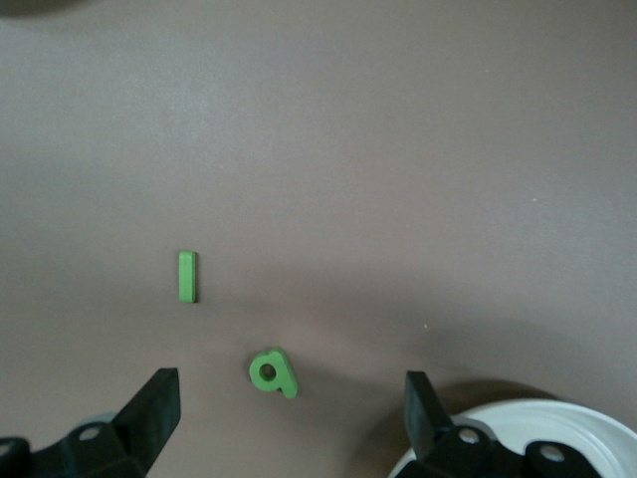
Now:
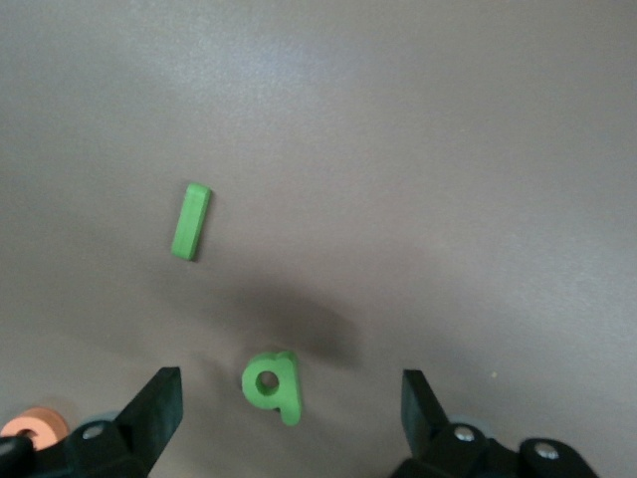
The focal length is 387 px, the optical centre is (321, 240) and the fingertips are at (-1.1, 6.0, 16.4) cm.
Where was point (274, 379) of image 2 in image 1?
[272, 368]
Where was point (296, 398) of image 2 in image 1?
[290, 379]
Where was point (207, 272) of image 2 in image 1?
[207, 307]
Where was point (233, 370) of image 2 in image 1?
[240, 368]
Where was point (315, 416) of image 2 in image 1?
[308, 388]
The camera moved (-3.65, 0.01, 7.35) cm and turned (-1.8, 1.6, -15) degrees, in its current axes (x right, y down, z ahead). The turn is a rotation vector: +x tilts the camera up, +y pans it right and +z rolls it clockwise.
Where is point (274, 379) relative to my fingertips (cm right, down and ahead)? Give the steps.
In image 1: (272, 368)
Lens distortion: small
Without the rotation = (272, 368) rotated by (1.8, -1.6, 15) degrees = (232, 337)
Shift in x = 232 - 274 = -42 px
Pixels from centre = 232 - 321 = -89 px
Depth = (focal length * move right - pixels from centre * move ahead) / shift = (387 * (-3.65) - (-89) * 7.35) / (-42) = (-1412.55 - (-654.15)) / (-42) = -758.4 / (-42) = 18.1 cm
Right of the camera = (x - centre x) * depth / focal length = (274 - 321) * 18.1 / 387 = -2.2 cm
Down from the camera = (y - centre y) * depth / focal length = (379 - 240) * 18.1 / 387 = 6.5 cm
Offset = (right, down, depth) - fingertips = (-2.2, 6.5, 18.1) - (-1.1, 6.0, 16.4) = (-1.1, 0.5, 1.7) cm
Would closing now pinch that exact spot? no
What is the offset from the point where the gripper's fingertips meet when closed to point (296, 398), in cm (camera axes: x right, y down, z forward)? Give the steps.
In image 1: (290, 379)
Lens distortion: small
Without the rotation = (290, 379) rotated by (1.8, -1.6, 15) degrees = (246, 352)
Shift in x = 246 - 296 = -50 px
Pixels from centre = 246 - 321 = -75 px
Depth = (focal length * move right - pixels from centre * move ahead) / shift = (387 * (-3.65) - (-75) * 7.35) / (-50) = (-1412.55 - (-551.25)) / (-50) = -861.3 / (-50) = 17.2 cm
Right of the camera = (x - centre x) * depth / focal length = (296 - 321) * 17.2 / 387 = -1.1 cm
Down from the camera = (y - centre y) * depth / focal length = (398 - 240) * 17.2 / 387 = 7.0 cm
Offset = (right, down, depth) - fingertips = (-1.1, 7.0, 17.2) - (-1.1, 6.0, 16.4) = (0.0, 1.0, 0.8) cm
Would closing now pinch that exact spot? maybe
